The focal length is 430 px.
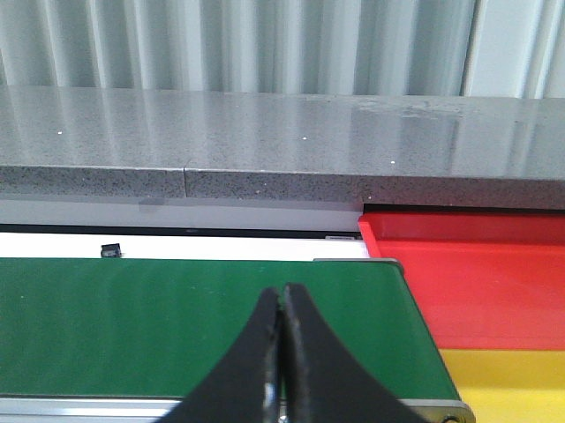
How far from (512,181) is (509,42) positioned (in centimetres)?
55.4

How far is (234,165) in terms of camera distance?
0.54 metres

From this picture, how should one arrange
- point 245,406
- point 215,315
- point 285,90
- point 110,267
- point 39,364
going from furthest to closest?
point 285,90
point 110,267
point 215,315
point 39,364
point 245,406

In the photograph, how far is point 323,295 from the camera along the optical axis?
1.098 ft

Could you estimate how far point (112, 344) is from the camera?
28.4cm

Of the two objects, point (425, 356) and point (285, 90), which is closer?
point (425, 356)

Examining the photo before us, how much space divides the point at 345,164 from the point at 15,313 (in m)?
0.38

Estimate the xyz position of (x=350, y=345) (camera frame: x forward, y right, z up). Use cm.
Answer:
(28.3, 4.6, -9.4)

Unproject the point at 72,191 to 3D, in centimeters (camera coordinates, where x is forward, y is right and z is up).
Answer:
(54.2, -25.6, 1.2)

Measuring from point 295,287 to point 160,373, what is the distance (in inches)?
7.31

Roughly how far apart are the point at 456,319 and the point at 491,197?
0.18 m

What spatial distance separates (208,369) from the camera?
0.868 ft

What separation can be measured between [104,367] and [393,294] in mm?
208

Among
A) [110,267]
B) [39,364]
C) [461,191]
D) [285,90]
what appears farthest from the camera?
[285,90]

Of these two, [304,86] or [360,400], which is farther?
[304,86]

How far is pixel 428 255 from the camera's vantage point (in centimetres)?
52.4

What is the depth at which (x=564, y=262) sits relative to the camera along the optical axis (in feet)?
1.67

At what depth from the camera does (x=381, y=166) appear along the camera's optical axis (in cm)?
53.9

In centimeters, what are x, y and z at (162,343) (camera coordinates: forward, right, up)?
(28.5, -7.6, -9.3)

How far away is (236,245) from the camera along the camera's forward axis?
21.49 inches

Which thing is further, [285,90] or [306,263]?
[285,90]

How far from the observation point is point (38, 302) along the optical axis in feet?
1.06

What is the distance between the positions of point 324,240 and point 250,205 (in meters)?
0.11
